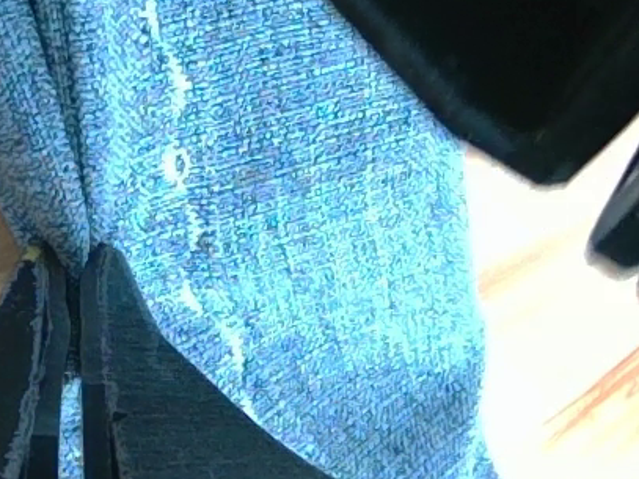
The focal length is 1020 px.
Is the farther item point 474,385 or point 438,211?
point 474,385

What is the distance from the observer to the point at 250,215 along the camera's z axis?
0.159 m

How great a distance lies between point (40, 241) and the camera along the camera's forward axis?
0.450 ft

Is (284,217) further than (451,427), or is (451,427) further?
(451,427)

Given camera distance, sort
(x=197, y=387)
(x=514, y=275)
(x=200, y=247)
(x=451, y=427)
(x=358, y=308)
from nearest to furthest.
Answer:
(x=197, y=387) → (x=200, y=247) → (x=358, y=308) → (x=451, y=427) → (x=514, y=275)

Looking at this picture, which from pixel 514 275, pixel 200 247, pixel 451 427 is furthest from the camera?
pixel 514 275

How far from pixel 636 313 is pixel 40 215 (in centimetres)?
21.7

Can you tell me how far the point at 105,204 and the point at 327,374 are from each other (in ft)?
0.198

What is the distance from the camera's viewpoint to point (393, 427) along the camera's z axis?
0.633ft

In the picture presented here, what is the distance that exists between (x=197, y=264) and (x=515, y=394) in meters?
0.139

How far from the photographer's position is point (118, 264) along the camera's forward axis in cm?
13.6

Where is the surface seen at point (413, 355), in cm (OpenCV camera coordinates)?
(1.5, 2.0, 19.2)

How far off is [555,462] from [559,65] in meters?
0.242

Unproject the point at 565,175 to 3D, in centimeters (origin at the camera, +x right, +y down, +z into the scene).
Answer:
(1.7, -0.5, 8.0)

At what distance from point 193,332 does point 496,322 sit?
0.368ft

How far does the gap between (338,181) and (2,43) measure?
66 millimetres

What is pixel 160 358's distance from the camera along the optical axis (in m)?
0.104

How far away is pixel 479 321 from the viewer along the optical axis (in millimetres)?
203

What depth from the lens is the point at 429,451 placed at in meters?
0.200

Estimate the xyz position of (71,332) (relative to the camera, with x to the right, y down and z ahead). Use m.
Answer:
(-0.028, 0.011, 0.115)

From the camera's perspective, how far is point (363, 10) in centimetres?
8.1

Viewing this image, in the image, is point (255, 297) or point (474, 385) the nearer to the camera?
point (255, 297)

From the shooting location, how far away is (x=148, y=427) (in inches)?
3.38
